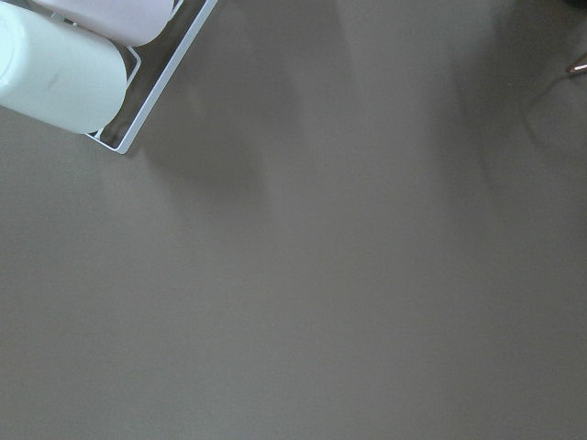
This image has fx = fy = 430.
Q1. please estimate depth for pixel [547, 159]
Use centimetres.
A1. 36 centimetres

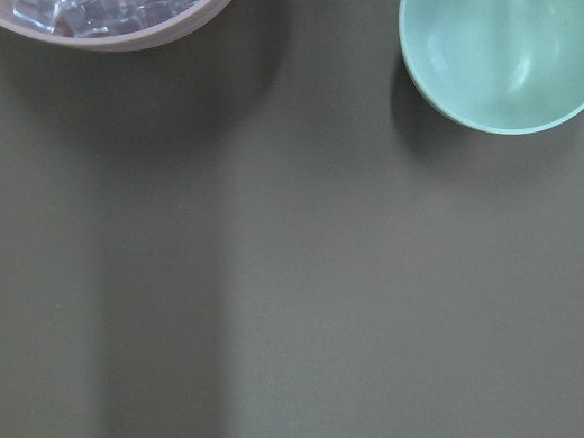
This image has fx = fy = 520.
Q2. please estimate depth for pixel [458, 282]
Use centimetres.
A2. 37 centimetres

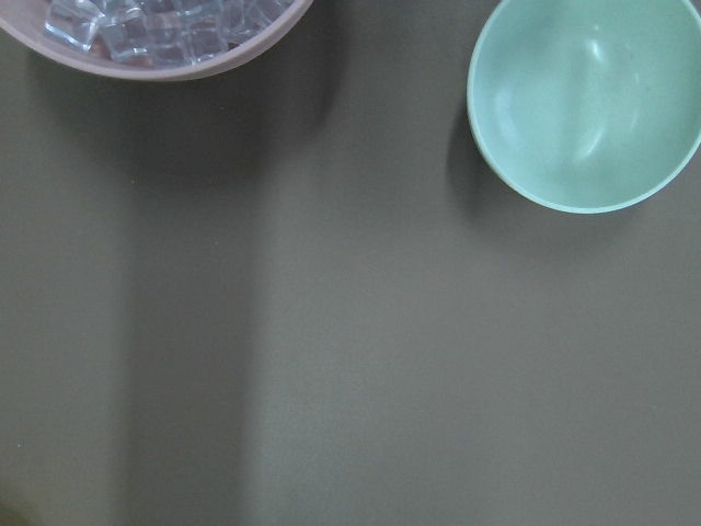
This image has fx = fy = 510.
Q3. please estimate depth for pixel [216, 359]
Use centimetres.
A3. 35 centimetres

